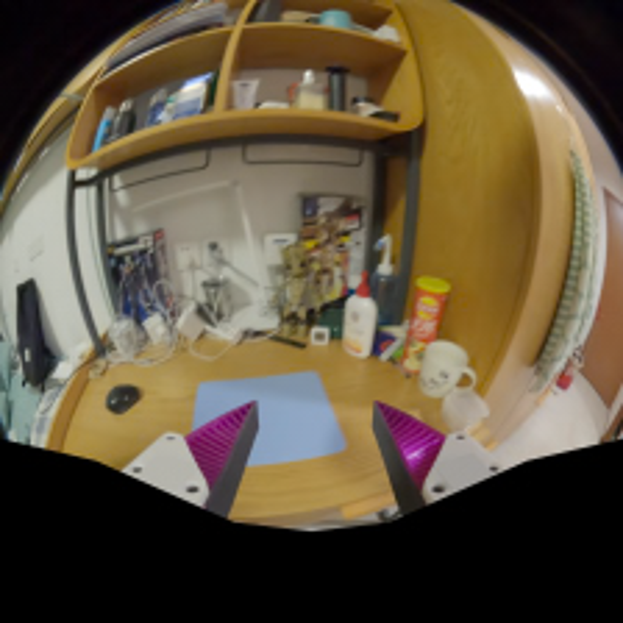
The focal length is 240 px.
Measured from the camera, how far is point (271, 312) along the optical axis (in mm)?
726

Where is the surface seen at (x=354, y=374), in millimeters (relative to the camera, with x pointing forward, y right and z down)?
(521, 94, 140)

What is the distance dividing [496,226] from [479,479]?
43.1 cm

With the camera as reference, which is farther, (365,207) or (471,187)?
(365,207)

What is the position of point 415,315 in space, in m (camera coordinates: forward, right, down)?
(0.465, 0.211, 0.010)

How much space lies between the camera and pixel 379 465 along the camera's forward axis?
12.50 inches

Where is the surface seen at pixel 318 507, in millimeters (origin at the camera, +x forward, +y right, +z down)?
(258, 9, 279)

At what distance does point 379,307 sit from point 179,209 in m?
0.654

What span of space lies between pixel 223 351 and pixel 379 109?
70.7 cm

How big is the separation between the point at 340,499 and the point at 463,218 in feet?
1.782

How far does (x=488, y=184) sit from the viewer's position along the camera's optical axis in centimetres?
30.7

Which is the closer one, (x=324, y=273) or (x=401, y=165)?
(x=401, y=165)

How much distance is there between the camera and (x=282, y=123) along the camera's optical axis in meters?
0.382

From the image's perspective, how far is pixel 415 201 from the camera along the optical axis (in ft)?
1.679

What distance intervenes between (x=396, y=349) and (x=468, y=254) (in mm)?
280

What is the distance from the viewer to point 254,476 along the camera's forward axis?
0.301 m

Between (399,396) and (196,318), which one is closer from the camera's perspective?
(399,396)

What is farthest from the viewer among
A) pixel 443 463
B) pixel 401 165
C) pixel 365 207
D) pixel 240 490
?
pixel 365 207

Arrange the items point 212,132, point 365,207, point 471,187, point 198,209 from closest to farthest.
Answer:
point 471,187
point 212,132
point 198,209
point 365,207

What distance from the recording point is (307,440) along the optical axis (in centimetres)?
36.8

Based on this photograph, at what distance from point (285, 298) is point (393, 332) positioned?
1.058ft

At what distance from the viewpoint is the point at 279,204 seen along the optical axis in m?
0.659

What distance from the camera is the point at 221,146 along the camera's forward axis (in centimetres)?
44.3
